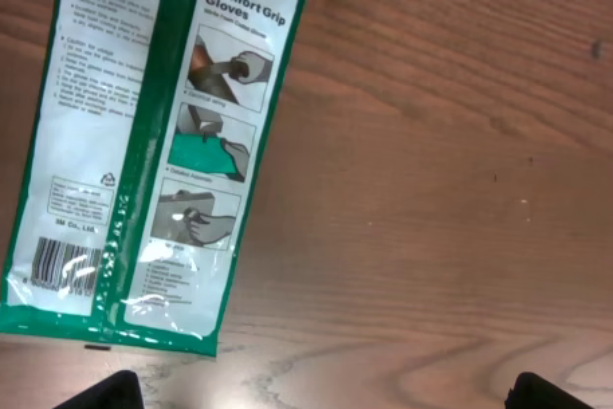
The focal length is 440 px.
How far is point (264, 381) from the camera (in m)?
0.34
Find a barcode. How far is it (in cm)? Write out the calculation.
Location: (66, 262)
Edge pixels: (60, 292), (69, 244)
Span in the image = √((69 - 60)² + (292 - 244)²) = 49 px
Real span ≈ 3.1 cm
Distance from the camera = focal length · real span / span in the image = 440 · 3.1 / 49 = 27.8 cm
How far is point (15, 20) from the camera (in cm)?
24.7
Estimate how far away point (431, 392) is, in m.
0.39
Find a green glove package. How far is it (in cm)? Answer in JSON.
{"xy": [164, 67], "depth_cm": 26.1}
